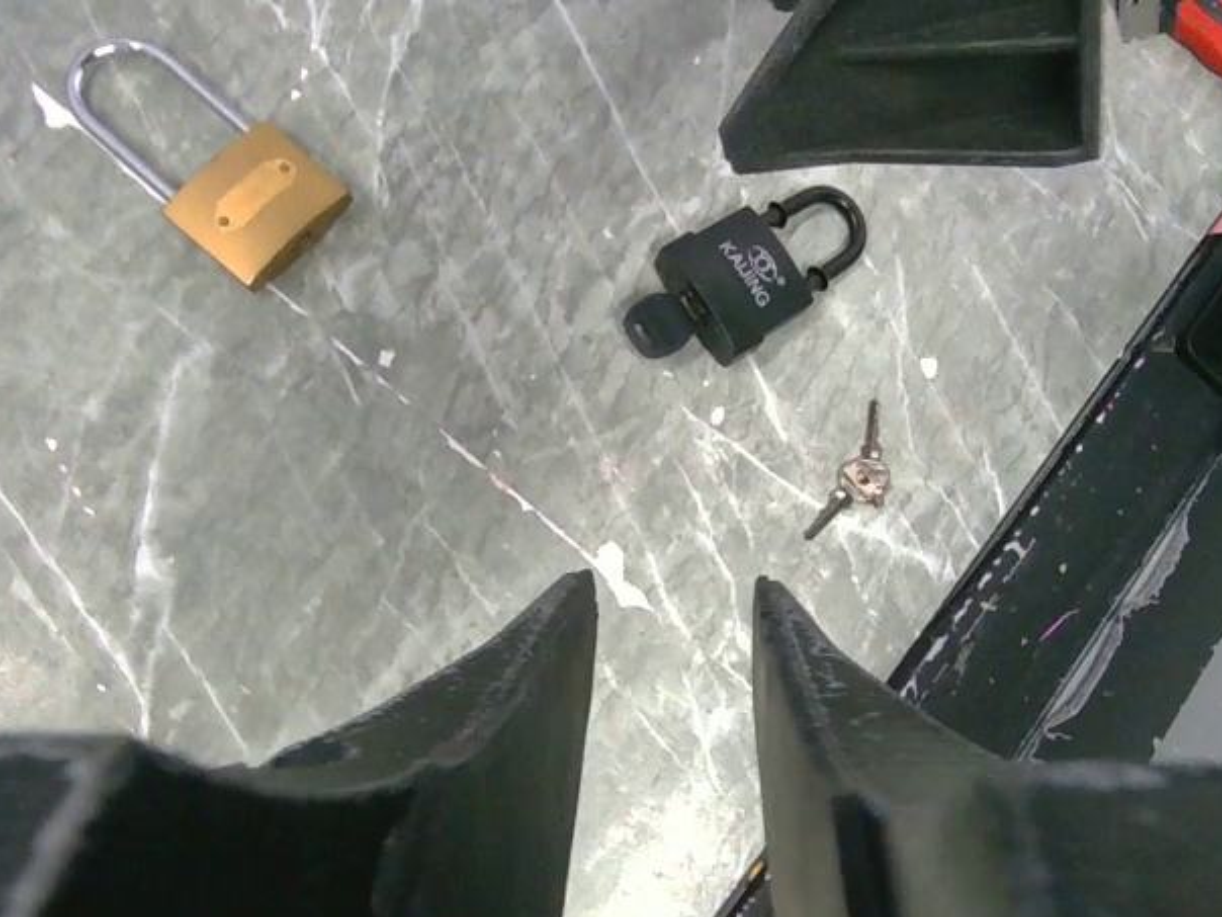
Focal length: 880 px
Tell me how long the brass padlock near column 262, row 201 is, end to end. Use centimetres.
12.4 cm
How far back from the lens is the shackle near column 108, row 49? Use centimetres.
35.6 cm
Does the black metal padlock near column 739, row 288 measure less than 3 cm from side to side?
no
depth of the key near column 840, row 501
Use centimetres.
39.3 cm
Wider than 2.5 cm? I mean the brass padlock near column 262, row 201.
yes
